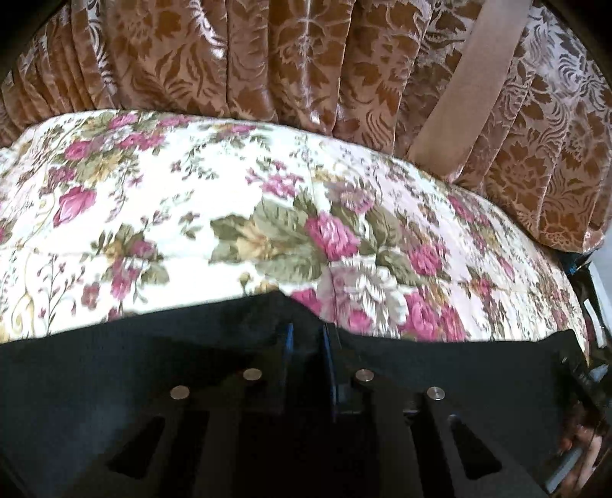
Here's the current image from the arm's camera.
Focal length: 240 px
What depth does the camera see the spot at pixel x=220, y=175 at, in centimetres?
20.0 centimetres.
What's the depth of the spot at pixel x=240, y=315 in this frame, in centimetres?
12.4 centimetres.
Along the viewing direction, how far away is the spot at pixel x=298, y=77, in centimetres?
27.2 centimetres.
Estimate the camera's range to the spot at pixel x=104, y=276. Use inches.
4.5 inches.
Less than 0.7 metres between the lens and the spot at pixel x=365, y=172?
Yes.
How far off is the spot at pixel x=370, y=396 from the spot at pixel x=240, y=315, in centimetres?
8.3 centimetres.
